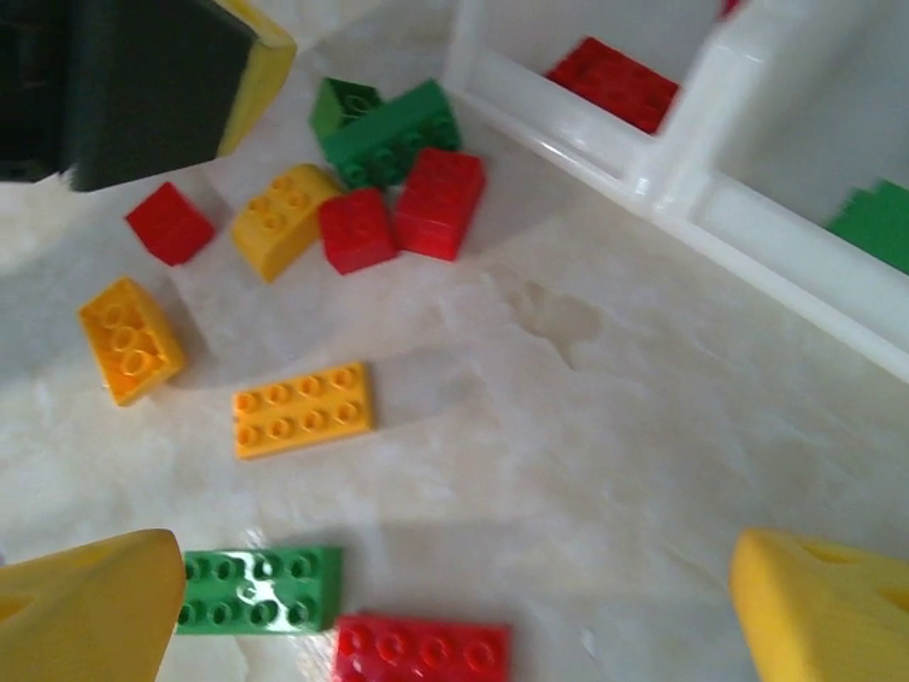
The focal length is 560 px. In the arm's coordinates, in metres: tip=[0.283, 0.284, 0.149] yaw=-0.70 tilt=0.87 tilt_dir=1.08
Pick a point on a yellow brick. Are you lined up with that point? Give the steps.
Yellow brick: at (134, 344)
Going straight down, the gripper lands at: (538, 567)
Gap right in the picture ≈ -0.187 m
Gap up in the picture ≈ 0.101 m
Picture right, in the arm's axes = (cos(yaw), sin(yaw)) = (cos(-0.70), sin(-0.70)) = (0.765, -0.644)
Picture up, in the arm's axes = (-sin(yaw), cos(yaw)) = (0.644, 0.765)
Move = gap right * picture right + gap up * picture up = -0.187 * (0.765, -0.644) + 0.101 * (0.644, 0.765) = (-0.078, 0.198) m
Target = tip + move = (0.283, 0.284) + (-0.078, 0.198) = (0.205, 0.482) m
Length of the move = sqrt((-0.078)^2 + 0.198^2) = 0.213 m
Lined up (within 0.02 m)? 0.213 >= 0.02, so no
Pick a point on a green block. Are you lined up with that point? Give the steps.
Green block: at (242, 590)
Going straight down, the gripper lands at: (538, 567)
Gap right in the picture ≈ -0.114 m
Gap up in the picture ≈ -0.009 m
Picture right, in the arm's axes = (cos(yaw), sin(yaw)) = (cos(-0.70), sin(-0.70)) = (0.765, -0.644)
Picture up, in the arm's axes = (-sin(yaw), cos(yaw)) = (0.644, 0.765)
Move = gap right * picture right + gap up * picture up = -0.114 * (0.765, -0.644) + (-0.009) * (0.644, 0.765) = (-0.093, 0.067) m
Target = tip + move = (0.283, 0.284) + (-0.093, 0.067) = (0.190, 0.351) m
Length of the move = sqrt((-0.093)^2 + 0.067^2) = 0.115 m
Lined up (within 0.02 m)? 0.115 >= 0.02, so no
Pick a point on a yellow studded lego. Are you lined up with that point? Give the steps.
Yellow studded lego: at (327, 405)
Going straight down, the gripper lands at: (538, 567)
Gap right in the picture ≈ -0.088 m
Gap up in the picture ≈ 0.067 m
Picture right, in the arm's axes = (cos(yaw), sin(yaw)) = (cos(-0.70), sin(-0.70)) = (0.765, -0.644)
Picture up, in the arm's axes = (-sin(yaw), cos(yaw)) = (0.644, 0.765)
Move = gap right * picture right + gap up * picture up = -0.088 * (0.765, -0.644) + 0.067 * (0.644, 0.765) = (-0.024, 0.108) m
Target = tip + move = (0.283, 0.284) + (-0.024, 0.108) = (0.259, 0.392) m
Length of the move = sqrt((-0.024)^2 + 0.108^2) = 0.111 m
Lined up (within 0.02 m)? 0.111 >= 0.02, so no
